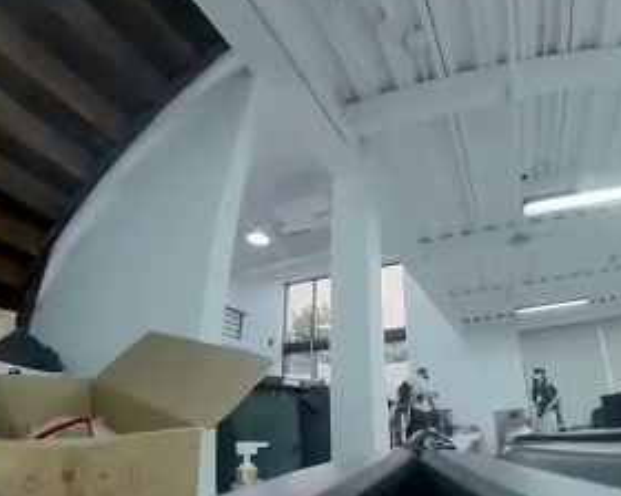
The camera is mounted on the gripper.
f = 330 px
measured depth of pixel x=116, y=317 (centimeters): 136.0
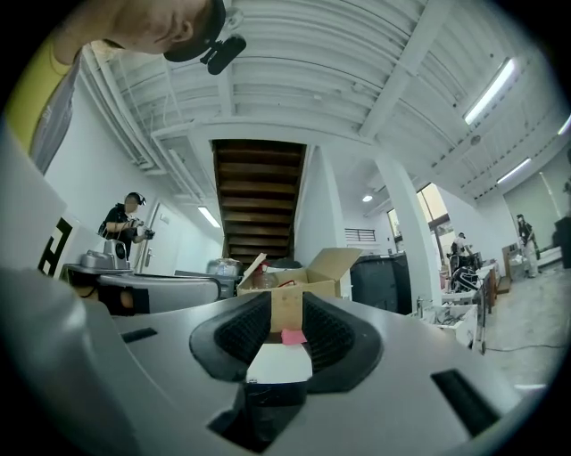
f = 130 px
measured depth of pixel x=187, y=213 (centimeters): 294.5
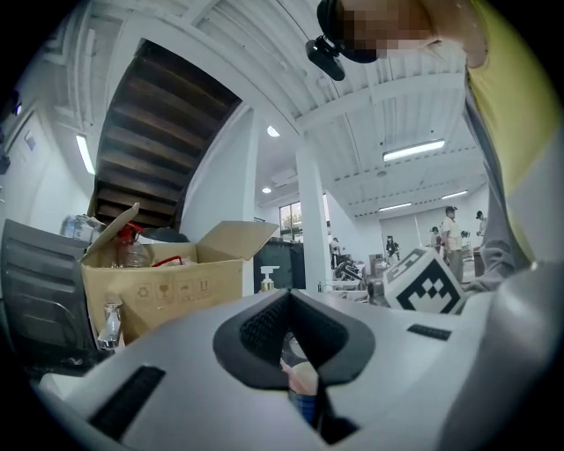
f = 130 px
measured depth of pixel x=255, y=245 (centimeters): 58.1
